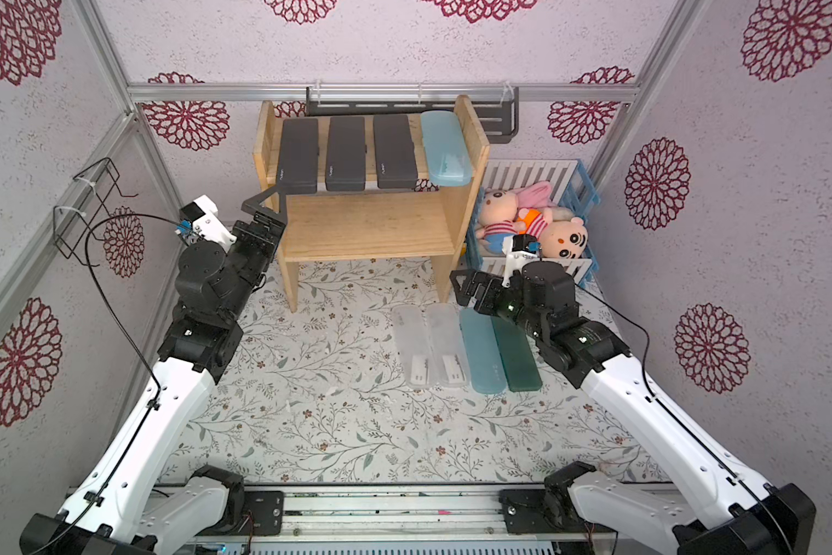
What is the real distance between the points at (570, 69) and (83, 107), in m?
1.063
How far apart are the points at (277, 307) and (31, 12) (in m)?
0.736
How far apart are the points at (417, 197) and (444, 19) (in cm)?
38.1
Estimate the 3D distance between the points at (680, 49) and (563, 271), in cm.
68.1
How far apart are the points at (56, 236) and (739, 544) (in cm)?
98.3
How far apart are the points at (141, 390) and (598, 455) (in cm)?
99.1
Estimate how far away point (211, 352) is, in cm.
49.9
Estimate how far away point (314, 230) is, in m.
0.935
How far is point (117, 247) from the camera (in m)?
0.947
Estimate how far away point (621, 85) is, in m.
0.968
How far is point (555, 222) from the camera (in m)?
1.054
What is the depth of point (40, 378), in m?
0.719
